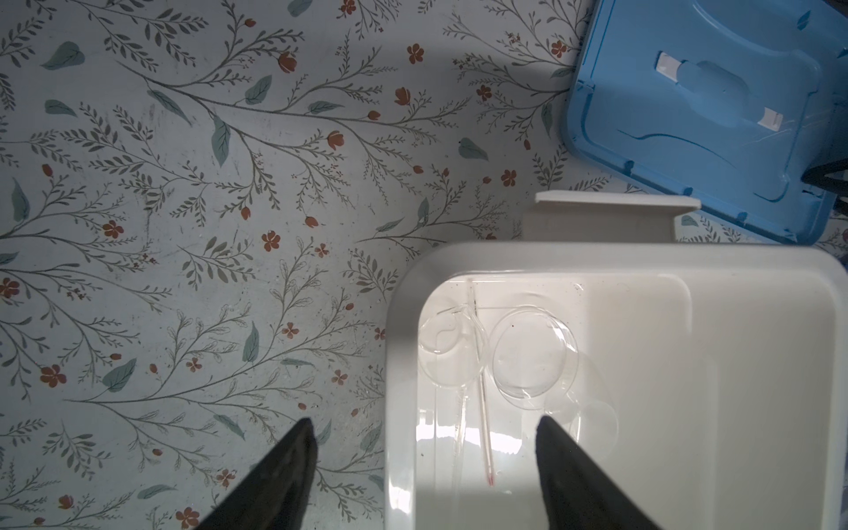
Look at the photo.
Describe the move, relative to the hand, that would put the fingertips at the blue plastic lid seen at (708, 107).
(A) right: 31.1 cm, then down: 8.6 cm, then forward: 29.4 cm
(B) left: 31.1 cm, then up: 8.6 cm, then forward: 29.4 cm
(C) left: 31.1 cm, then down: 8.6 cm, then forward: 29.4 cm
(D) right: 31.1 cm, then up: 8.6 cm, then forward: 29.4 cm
D
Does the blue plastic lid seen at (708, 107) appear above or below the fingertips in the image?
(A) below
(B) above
B
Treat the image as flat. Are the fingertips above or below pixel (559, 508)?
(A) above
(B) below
A
